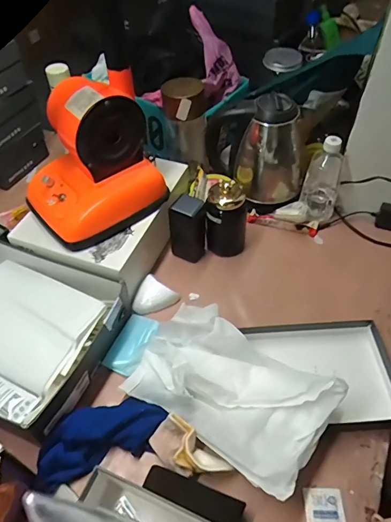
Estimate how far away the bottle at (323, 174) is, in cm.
80.8
